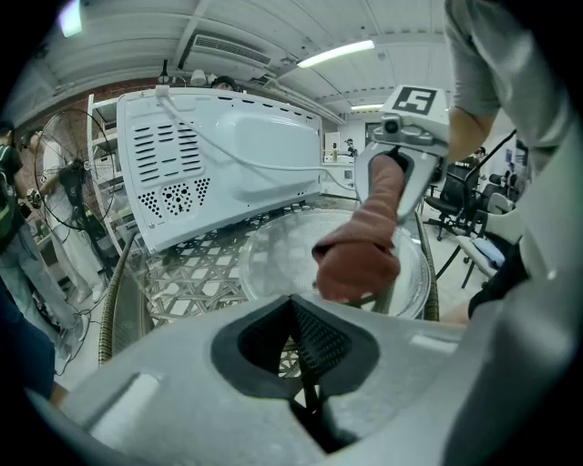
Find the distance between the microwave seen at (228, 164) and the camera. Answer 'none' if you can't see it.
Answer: 210 millimeters
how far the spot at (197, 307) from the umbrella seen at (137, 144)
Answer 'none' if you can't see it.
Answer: none
